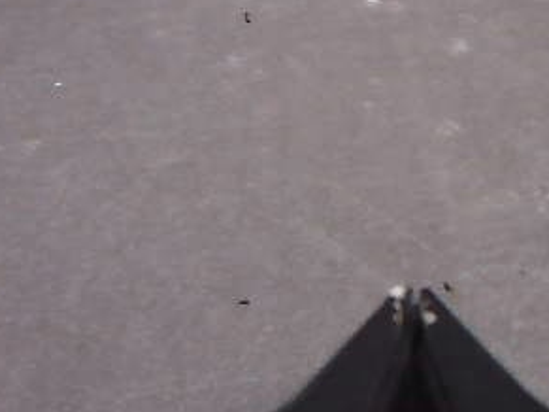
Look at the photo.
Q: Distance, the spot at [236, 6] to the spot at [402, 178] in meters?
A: 0.213 metres
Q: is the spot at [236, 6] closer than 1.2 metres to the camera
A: yes
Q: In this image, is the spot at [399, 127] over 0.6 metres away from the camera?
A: no
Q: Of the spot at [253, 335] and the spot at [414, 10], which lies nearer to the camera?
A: the spot at [253, 335]
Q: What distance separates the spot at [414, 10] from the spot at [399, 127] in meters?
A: 0.137 metres
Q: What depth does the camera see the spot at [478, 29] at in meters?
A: 0.481 metres
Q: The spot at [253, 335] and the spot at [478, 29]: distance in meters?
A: 0.262 metres
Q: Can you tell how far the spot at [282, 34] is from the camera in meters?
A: 0.494 metres
